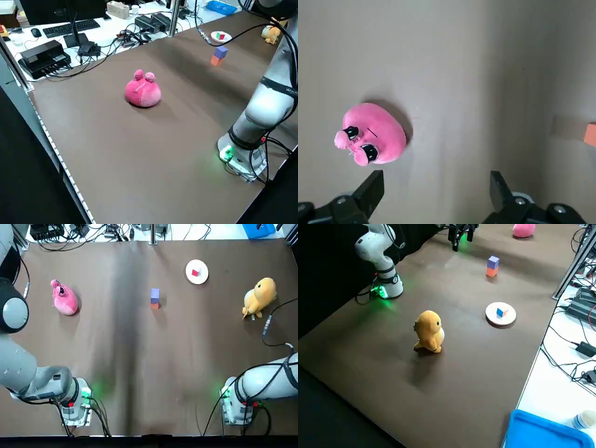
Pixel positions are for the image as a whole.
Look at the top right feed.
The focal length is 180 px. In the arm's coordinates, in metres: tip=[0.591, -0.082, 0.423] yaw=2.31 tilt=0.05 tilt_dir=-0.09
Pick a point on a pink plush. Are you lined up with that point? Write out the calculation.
Pink plush: pixel (372, 140)
Going straight down, the gripper lands at: (452, 108)
Error right in the image ≈ -0.204 m
Error up in the image ≈ -0.067 m
Image right, in the arm's axes = (cos(yaw), sin(yaw)) = (cos(2.31), sin(2.31)) = (-0.674, 0.739)
Image up, in the arm's axes = (-sin(yaw), cos(yaw)) = (-0.739, -0.674)
Move = error right × image right + error up × image up = -0.204 × (-0.674, 0.739) + (-0.067) × (-0.739, -0.674) = (0.187, -0.106) m
Goal = tip + move = (0.591, -0.082) + (0.187, -0.106) = (0.778, -0.188) m
Distance to move = √(0.187² + (-0.106)²) = 0.215 m
Lined up (within 0.02 m)? 0.215 ≥ 0.02, so no
